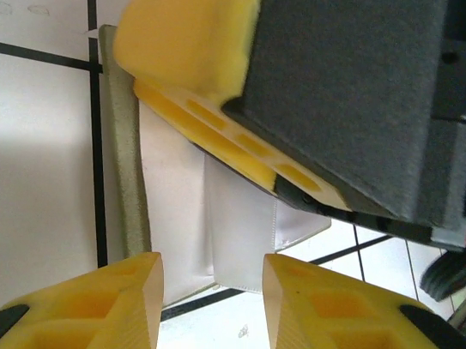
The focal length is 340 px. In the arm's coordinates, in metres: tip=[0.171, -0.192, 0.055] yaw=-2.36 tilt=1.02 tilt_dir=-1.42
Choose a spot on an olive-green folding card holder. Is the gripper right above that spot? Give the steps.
Olive-green folding card holder: pixel (178, 195)
Going straight down, the gripper lands at: (123, 264)
Gap right in the picture ≈ 0.020 m
Gap up in the picture ≈ 0.028 m
Picture right, in the arm's axes = (cos(yaw), sin(yaw)) = (cos(-2.36), sin(-2.36)) = (-0.710, -0.704)
Picture up, in the arm's axes = (-sin(yaw), cos(yaw)) = (0.704, -0.710)
Move = gap right × picture right + gap up × picture up = 0.020 × (-0.710, -0.704) + 0.028 × (0.704, -0.710) = (0.006, -0.034) m
New position = tip + move = (0.171, -0.192) + (0.006, -0.034) = (0.177, -0.226) m
Length of the move = √(0.006² + (-0.034)²) = 0.035 m
Lined up (within 0.02 m)? 0.035 ≥ 0.02, so no
